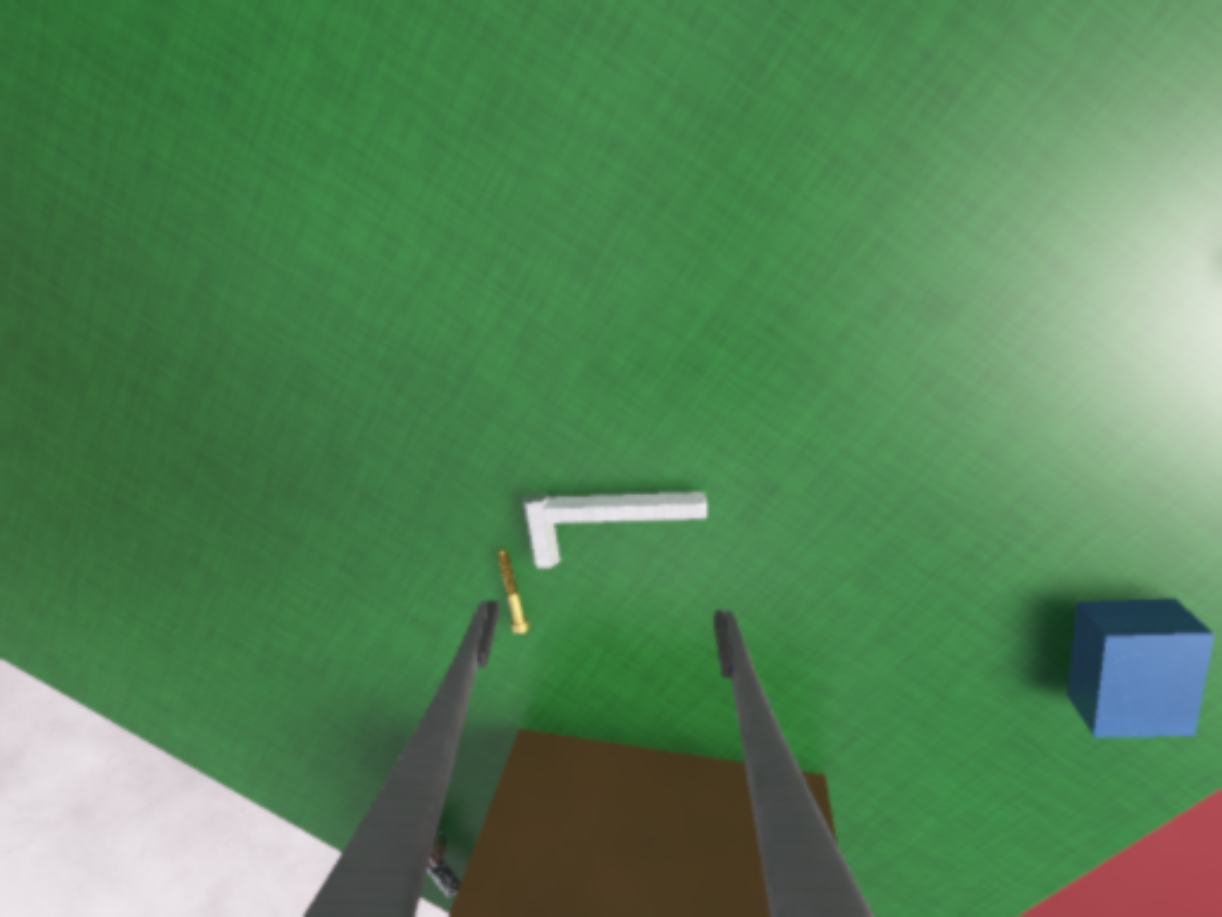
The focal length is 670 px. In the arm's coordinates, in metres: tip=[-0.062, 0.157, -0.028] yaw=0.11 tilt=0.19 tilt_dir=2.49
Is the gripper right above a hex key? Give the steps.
Hex key: pixel (600, 509)
Going straight down, the gripper lands at: (640, 488)
Error right in the picture ≈ -0.012 m
Error up in the picture ≈ -0.005 m
Picture right, in the arm's axes = (cos(yaw), sin(yaw)) = (cos(0.11), sin(0.11)) = (0.994, 0.110)
Picture up, in the arm's axes = (-sin(yaw), cos(yaw)) = (-0.110, 0.994)
Move = error right · picture right + error up · picture up = -0.012 · (0.994, 0.110) + (-0.005) · (-0.110, 0.994) = (-0.011, -0.006) m
New position = tip + move = (-0.062, 0.157) + (-0.011, -0.006) = (-0.073, 0.151) m
Distance to move = √((-0.011)² + (-0.006)²) = 0.013 m
Lined up (within 0.02 m)? 0.013 < 0.02, so yes
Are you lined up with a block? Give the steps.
Block: pixel (1139, 667)
Going straight down, the gripper lands at: (640, 488)
Error right in the picture ≈ 0.154 m
Error up in the picture ≈ -0.033 m
Picture right, in the arm's axes = (cos(yaw), sin(yaw)) = (cos(0.11), sin(0.11)) = (0.994, 0.110)
Picture up, in the arm's axes = (-sin(yaw), cos(yaw)) = (-0.110, 0.994)
Move = error right · picture right + error up · picture up = 0.154 · (0.994, 0.110) + (-0.033) · (-0.110, 0.994) = (0.157, -0.016) m
New position = tip + move = (-0.062, 0.157) + (0.157, -0.016) = (0.095, 0.141) m
Distance to move = √(0.157² + (-0.016)²) = 0.158 m
Lined up (within 0.02 m)? 0.158 ≥ 0.02, so no
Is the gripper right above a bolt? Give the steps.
Bolt: pixel (511, 593)
Going straight down, the gripper lands at: (640, 488)
Error right in the picture ≈ -0.043 m
Error up in the picture ≈ -0.045 m
Picture right, in the arm's axes = (cos(yaw), sin(yaw)) = (cos(0.11), sin(0.11)) = (0.994, 0.110)
Picture up, in the arm's axes = (-sin(yaw), cos(yaw)) = (-0.110, 0.994)
Move = error right · picture right + error up · picture up = -0.043 · (0.994, 0.110) + (-0.045) · (-0.110, 0.994) = (-0.038, -0.049) m
New position = tip + move = (-0.062, 0.157) + (-0.038, -0.049) = (-0.100, 0.108) m
Distance to move = √((-0.038)² + (-0.049)²) = 0.062 m
Lined up (within 0.02 m)? 0.062 ≥ 0.02, so no
